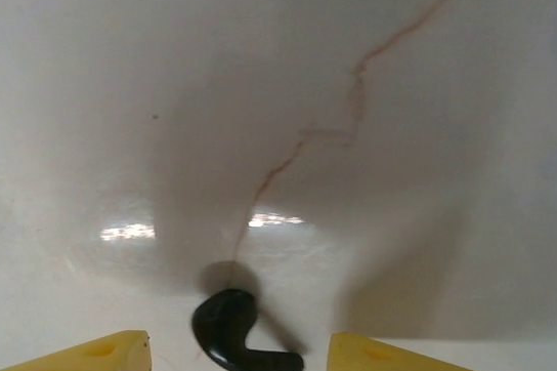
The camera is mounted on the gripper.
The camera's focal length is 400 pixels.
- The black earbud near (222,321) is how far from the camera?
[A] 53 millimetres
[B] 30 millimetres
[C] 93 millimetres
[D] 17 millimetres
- [C] 93 millimetres
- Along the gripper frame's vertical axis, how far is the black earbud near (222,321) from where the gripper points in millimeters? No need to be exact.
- up: 7 millimetres
